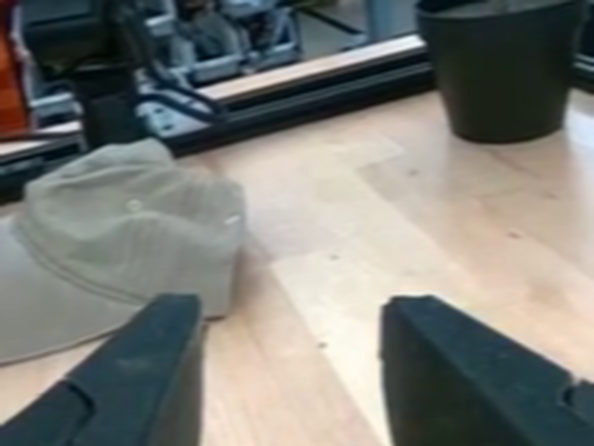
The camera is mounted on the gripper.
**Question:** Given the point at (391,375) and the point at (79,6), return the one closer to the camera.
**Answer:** The point at (391,375)

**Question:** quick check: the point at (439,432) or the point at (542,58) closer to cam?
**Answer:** The point at (439,432)

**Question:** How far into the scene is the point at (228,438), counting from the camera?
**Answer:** 33.6 cm

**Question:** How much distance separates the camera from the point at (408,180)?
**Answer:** 53.2 cm

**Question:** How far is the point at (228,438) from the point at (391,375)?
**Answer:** 24.9 cm

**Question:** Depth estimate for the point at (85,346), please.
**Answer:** 41.1 cm

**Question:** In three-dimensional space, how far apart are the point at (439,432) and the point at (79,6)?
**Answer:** 54.1 cm

